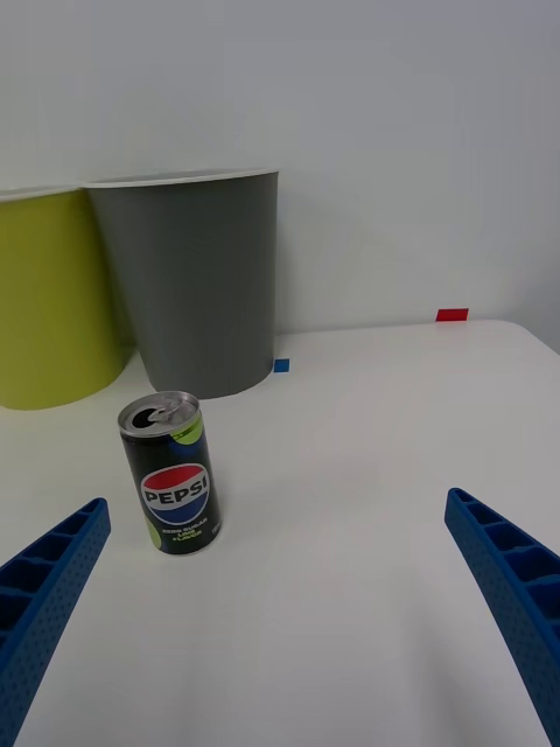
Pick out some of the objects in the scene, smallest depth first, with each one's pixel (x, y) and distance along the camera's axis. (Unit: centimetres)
black pepsi can: [162, 433]; 27.2 cm
gray bin: [191, 253]; 42.9 cm
yellow-green bin: [60, 343]; 50.2 cm

